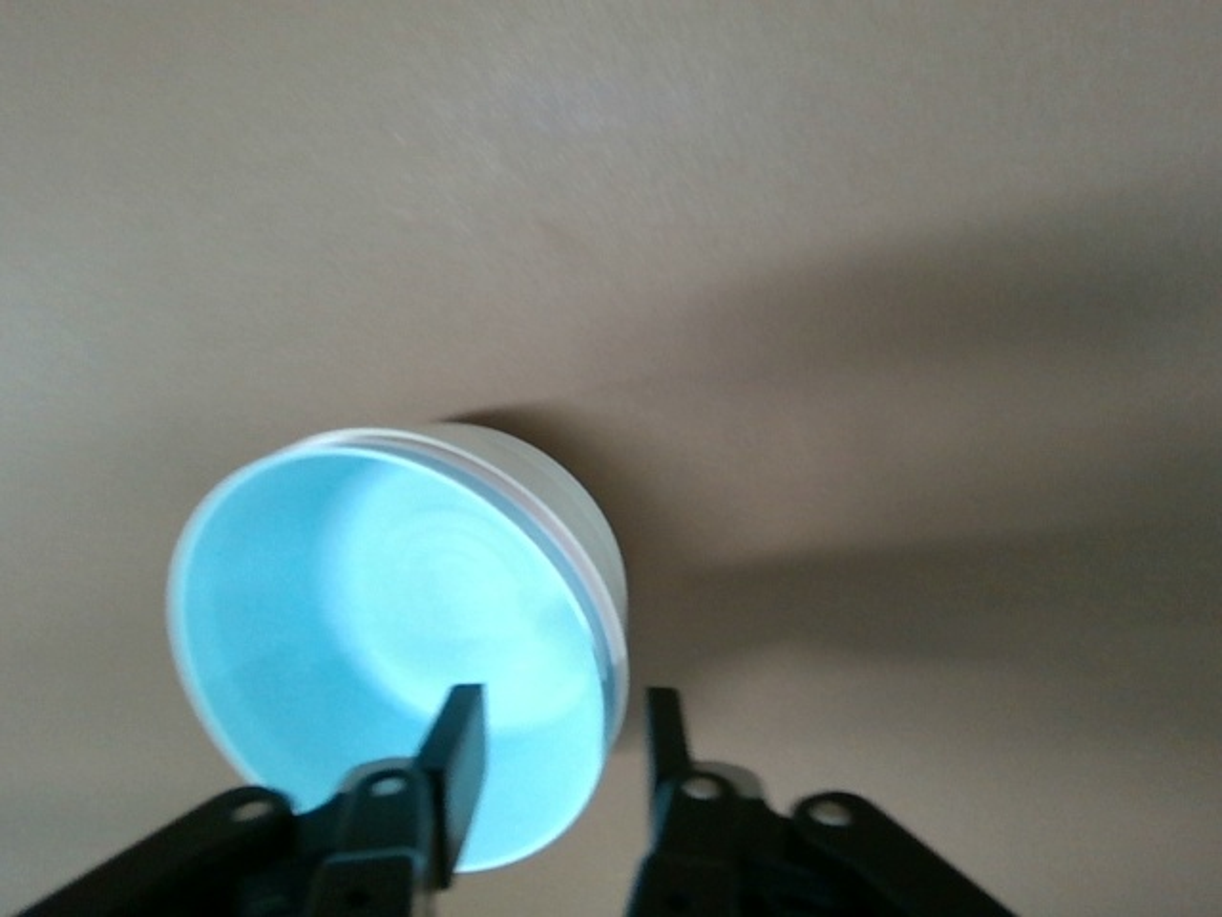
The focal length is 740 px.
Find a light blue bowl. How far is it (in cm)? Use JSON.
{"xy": [367, 572], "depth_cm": 22.1}
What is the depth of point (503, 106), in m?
0.19
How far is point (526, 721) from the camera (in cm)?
21.7
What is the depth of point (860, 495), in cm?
19.9
